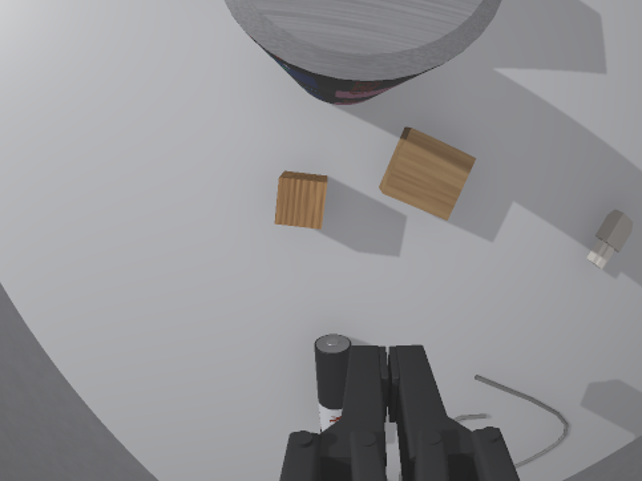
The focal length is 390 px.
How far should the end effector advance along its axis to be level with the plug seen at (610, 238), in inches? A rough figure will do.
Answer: That'd be 3 inches.
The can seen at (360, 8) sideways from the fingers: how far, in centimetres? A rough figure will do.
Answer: Around 1 centimetre left.
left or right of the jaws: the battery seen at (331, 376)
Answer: Left, judging by the image.
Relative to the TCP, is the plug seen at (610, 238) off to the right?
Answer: Yes
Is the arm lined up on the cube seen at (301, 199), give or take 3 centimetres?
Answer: No
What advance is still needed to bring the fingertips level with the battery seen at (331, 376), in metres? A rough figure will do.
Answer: Something like 0.06 metres.
